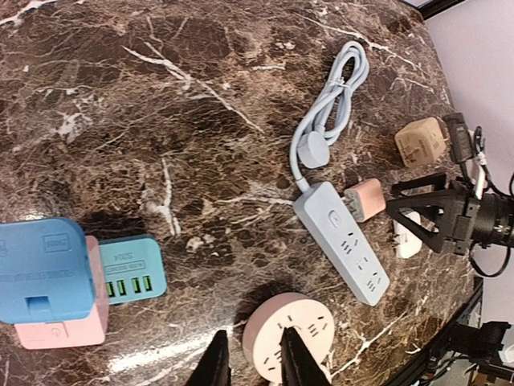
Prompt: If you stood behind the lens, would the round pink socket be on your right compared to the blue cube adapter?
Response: Yes.

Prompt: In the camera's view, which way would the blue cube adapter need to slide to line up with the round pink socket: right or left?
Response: Right.

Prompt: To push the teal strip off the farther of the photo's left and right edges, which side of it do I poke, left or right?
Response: Left.

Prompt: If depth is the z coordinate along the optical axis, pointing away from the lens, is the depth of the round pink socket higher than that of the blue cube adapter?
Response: Yes.

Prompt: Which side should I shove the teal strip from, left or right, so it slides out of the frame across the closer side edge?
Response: Right.

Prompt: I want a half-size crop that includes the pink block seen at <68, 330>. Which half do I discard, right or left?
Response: Right.

